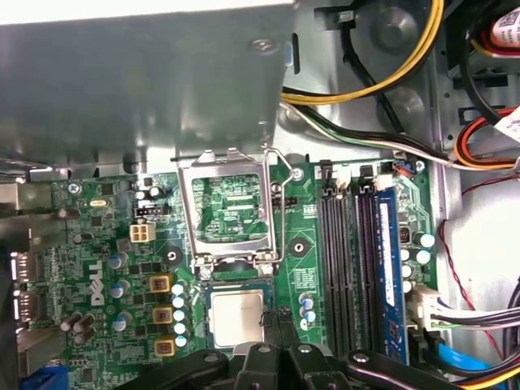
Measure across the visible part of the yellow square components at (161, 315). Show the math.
Real size ~ 1.2 cm
Endpoints: (152, 315), (172, 315)
Size in the image = 172 - 152 = 20 px
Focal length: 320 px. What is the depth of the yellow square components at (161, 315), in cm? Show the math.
Depth = focal length * real size / size in the image = 320 * 1.2 / 20 = 19.2 cm
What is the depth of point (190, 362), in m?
0.097
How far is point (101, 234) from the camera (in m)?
0.191
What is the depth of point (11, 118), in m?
0.097
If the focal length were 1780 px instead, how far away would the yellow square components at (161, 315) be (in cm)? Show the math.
Depth = focal length * real size / size in the image = 1780 * 1.2 / 20 = 106.8 cm
